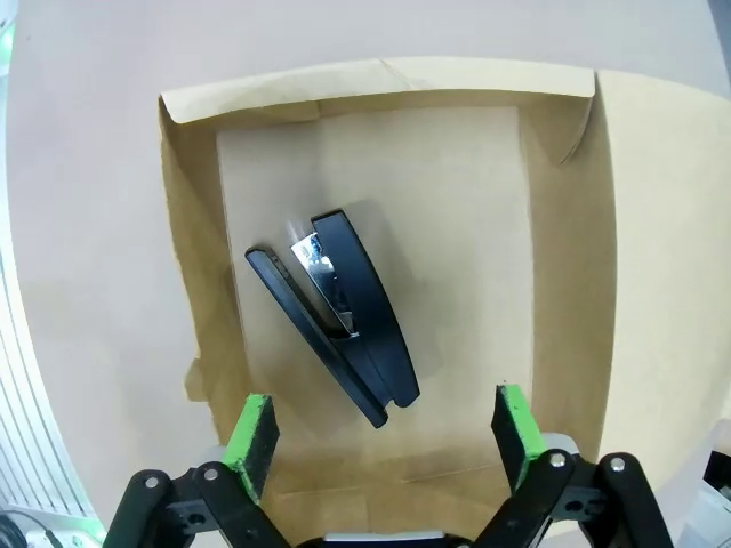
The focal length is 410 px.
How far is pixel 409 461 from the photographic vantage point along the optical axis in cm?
26.2

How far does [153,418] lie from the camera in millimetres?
246

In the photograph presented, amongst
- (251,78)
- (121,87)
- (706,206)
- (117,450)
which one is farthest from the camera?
(117,450)

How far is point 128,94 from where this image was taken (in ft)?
0.692

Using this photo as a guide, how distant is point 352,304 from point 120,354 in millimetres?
162

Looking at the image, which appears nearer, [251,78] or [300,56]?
[251,78]

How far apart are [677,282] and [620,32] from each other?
0.195 m

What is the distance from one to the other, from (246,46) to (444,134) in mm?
131

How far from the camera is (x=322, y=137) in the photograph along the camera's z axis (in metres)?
0.224

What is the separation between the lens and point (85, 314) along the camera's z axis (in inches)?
9.12

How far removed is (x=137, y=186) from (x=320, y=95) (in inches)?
5.78

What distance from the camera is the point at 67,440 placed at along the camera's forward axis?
0.804 feet

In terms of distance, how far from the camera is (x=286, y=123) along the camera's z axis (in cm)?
22.0

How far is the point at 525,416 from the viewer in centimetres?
11.3

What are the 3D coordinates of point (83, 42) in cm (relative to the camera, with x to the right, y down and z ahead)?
(-19.3, -16.4, 20.0)

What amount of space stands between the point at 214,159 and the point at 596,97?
0.199 m

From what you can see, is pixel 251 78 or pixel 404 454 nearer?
pixel 251 78

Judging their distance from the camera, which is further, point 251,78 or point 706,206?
point 706,206

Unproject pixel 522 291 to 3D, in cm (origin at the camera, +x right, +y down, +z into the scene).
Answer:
(9.8, 0.6, 24.7)

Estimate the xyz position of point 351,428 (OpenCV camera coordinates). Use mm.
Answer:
(-10, 94, 255)

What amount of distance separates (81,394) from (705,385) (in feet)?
1.381

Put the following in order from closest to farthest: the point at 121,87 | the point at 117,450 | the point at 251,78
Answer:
the point at 251,78
the point at 121,87
the point at 117,450

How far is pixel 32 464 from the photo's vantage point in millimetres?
389
